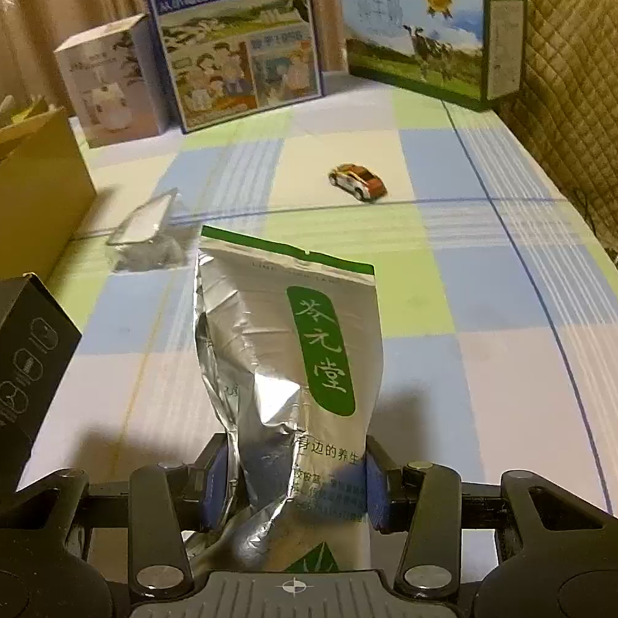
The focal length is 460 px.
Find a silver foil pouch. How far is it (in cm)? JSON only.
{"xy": [289, 339], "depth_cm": 13.8}
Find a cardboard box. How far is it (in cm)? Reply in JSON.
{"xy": [441, 30], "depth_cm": 50.5}
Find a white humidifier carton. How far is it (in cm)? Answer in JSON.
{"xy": [109, 69], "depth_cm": 53.8}
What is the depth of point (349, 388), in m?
0.133
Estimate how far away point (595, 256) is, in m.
0.339
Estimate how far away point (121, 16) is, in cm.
123.6
